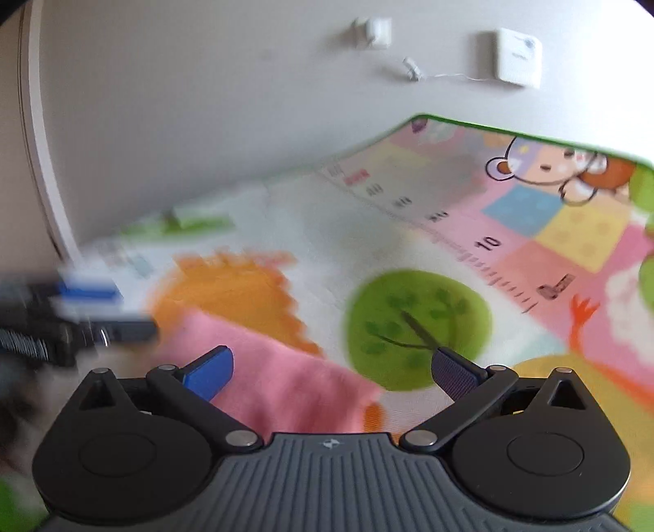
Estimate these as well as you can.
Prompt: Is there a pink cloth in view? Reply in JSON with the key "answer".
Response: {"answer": "yes"}

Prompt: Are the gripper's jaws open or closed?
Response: The gripper's jaws are open.

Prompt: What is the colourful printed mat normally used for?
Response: Children playing on

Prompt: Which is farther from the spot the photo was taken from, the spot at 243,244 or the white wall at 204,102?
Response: the white wall at 204,102

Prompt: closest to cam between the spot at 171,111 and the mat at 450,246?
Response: the mat at 450,246

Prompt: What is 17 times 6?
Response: 17 times 6 is 102.

